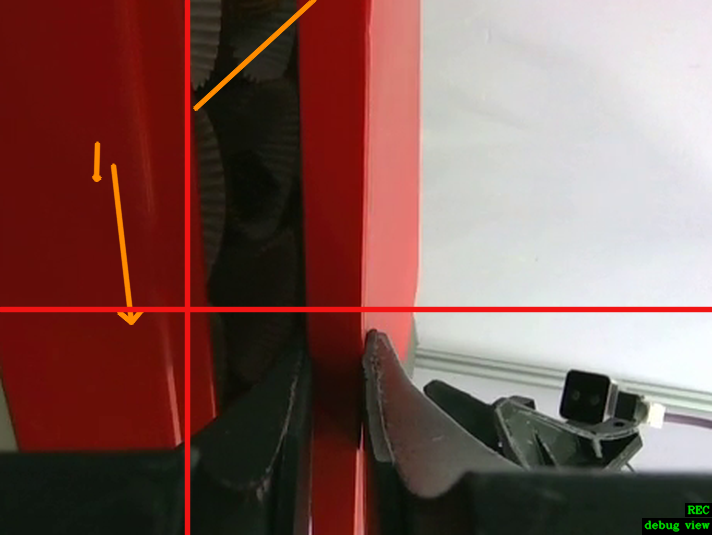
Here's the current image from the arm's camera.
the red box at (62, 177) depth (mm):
131
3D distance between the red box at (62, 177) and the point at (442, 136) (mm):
509
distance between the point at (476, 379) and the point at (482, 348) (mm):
70
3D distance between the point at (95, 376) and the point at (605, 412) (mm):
423
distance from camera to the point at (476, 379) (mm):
1158
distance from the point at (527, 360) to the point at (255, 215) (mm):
970
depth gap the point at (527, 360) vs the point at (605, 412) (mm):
658
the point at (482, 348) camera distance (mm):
1128
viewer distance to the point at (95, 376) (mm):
153
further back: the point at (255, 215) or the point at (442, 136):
point at (442, 136)
